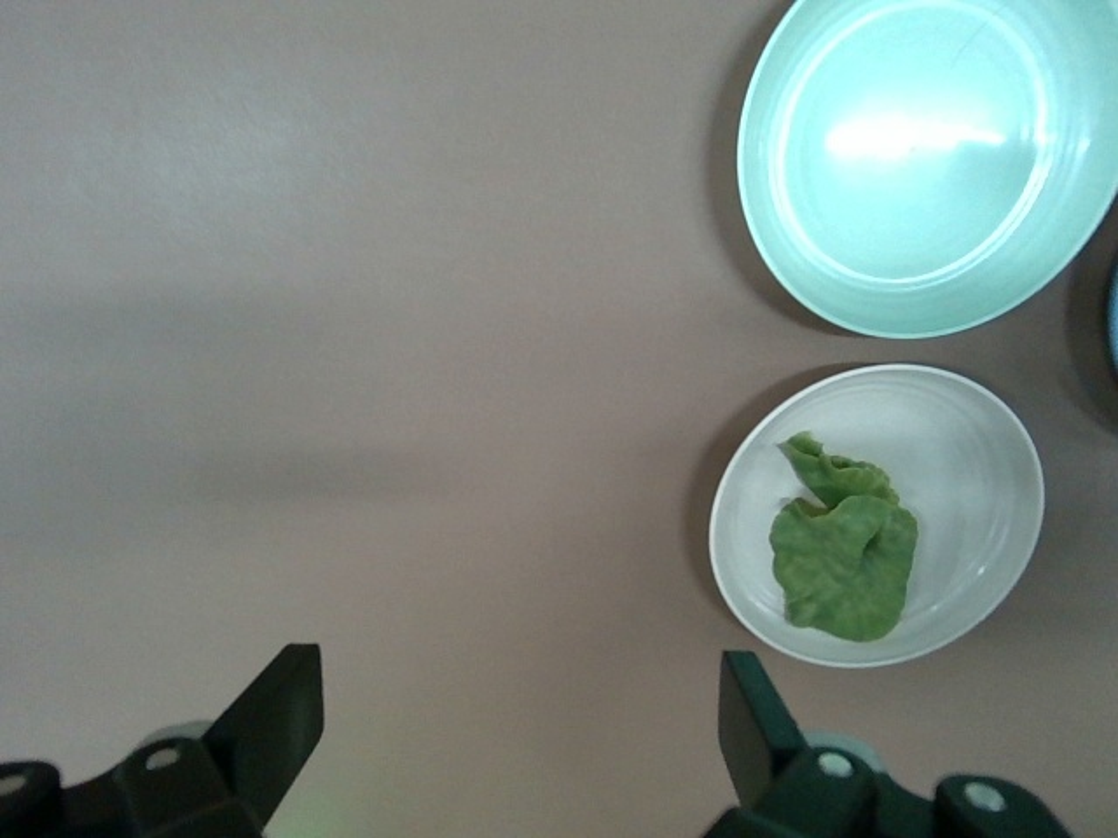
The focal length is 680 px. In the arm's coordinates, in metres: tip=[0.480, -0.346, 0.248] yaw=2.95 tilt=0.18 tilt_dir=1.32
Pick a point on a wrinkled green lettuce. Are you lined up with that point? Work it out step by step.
Wrinkled green lettuce: pixel (844, 550)
Spot straight below the gripper: (551, 416)
Gap right in the image ≈ 0.173 m
Gap up in the image ≈ -0.077 m
Image right, in the arm's axes = (cos(yaw), sin(yaw)) = (cos(2.95), sin(2.95)) = (-0.982, 0.190)
Image up, in the arm's axes = (-sin(yaw), cos(yaw)) = (-0.190, -0.982)
Move = gap right * image right + gap up * image up = 0.173 * (-0.982, 0.190) + (-0.077) * (-0.190, -0.982) = (-0.155, 0.108) m
Goal = tip + move = (0.480, -0.346) + (-0.155, 0.108) = (0.325, -0.238) m
Length of the move = sqrt((-0.155)^2 + 0.108^2) = 0.189 m
Lined up (within 0.02 m)? 0.189 >= 0.02, so no
